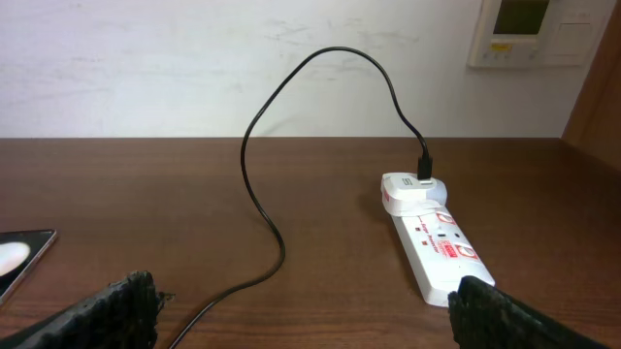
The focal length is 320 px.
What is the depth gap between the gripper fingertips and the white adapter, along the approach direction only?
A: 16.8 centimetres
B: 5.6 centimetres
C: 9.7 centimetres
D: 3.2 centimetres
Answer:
A
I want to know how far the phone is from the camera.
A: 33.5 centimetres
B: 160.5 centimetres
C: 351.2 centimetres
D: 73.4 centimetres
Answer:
A
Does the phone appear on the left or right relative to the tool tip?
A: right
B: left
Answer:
B
